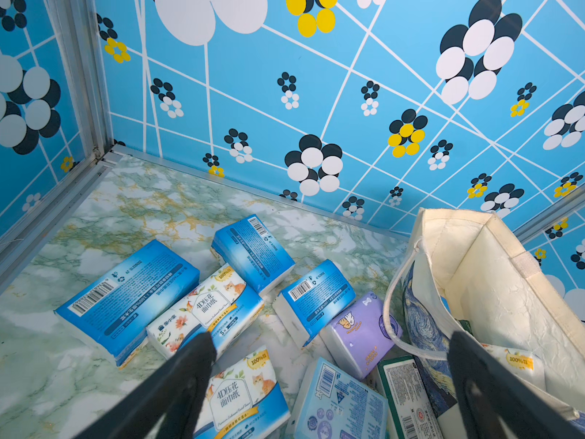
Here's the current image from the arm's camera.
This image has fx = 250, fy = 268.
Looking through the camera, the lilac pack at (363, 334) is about 17.8in away.
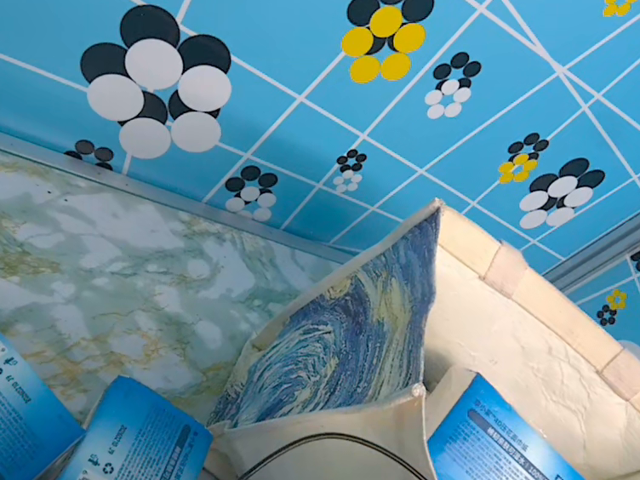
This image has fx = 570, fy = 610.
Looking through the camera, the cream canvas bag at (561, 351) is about 20.1in away.
